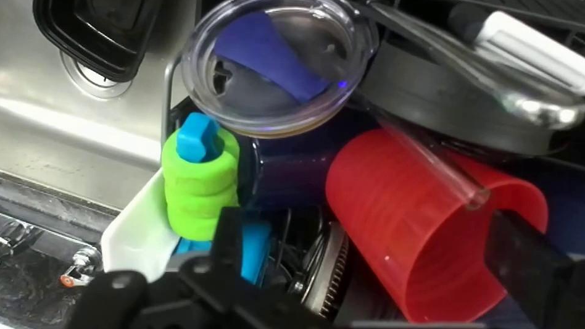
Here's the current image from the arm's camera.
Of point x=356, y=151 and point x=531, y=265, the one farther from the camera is point x=356, y=151.
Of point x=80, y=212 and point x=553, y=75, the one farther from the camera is point x=80, y=212.
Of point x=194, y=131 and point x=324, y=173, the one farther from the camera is point x=324, y=173.
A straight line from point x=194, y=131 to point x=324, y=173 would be 3.0 in long.
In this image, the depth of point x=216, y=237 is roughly 5.2 in.
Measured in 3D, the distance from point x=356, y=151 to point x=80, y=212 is 18.2 in.
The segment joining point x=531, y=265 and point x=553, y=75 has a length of 2.7 in.
